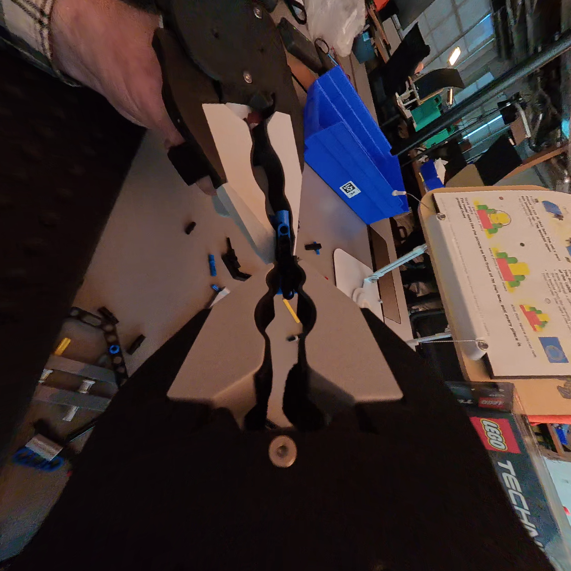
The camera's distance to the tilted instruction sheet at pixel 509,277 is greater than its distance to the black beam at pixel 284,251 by 18 centimeters.
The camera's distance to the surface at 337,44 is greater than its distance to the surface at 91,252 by 53 centimeters.
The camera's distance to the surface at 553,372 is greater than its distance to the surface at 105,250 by 8 centimeters.
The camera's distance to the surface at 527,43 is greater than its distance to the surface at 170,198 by 418 centimeters.
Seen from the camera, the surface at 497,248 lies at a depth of 35 centimeters.
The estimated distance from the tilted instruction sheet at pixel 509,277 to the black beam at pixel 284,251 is 36 centimeters.
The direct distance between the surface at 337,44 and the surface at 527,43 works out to 684 centimeters.
